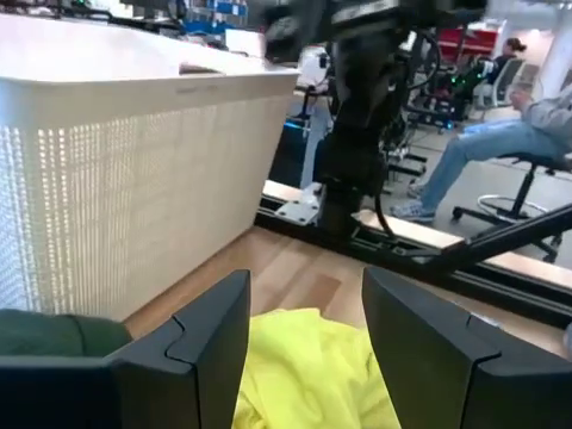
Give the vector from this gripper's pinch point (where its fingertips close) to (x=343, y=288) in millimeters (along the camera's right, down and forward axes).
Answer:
(64, 70, 358)

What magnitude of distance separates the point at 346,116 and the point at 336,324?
9.54 inches

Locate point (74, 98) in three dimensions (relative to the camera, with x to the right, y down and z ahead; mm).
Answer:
(-117, -64, 207)

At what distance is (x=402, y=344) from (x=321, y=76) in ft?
7.400

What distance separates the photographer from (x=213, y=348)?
0.065m

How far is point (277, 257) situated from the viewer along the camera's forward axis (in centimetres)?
50.9

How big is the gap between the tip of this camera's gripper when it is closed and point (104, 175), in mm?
194

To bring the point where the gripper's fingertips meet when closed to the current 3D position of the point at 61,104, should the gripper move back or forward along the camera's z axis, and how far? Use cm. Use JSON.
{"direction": "forward", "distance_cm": 9.2}

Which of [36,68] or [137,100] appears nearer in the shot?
[137,100]

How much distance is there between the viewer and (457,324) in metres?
0.071

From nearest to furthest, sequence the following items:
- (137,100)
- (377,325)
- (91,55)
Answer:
(377,325) < (137,100) < (91,55)

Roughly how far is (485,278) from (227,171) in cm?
37.1

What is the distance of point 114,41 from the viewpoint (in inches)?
21.68

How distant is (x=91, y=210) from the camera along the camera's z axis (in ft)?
0.829

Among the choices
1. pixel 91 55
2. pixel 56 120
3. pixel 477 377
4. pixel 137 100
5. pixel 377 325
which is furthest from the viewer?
pixel 91 55

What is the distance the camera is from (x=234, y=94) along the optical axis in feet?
1.165

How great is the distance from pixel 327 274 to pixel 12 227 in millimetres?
351

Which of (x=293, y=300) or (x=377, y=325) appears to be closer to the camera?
(x=377, y=325)

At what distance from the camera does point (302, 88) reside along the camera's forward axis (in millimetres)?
1953

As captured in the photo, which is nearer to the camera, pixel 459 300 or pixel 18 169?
pixel 18 169

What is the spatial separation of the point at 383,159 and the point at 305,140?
176.7cm

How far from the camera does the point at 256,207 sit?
0.530 metres

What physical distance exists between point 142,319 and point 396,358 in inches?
12.84

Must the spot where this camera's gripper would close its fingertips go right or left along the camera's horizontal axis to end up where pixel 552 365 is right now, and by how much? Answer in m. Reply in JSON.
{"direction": "right", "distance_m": 0.034}

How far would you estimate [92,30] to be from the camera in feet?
1.710

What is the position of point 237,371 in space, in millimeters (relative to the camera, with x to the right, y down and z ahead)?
(-11, 36, 87)

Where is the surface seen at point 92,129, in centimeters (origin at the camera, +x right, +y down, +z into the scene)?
(-11.7, -5.1, 22.6)
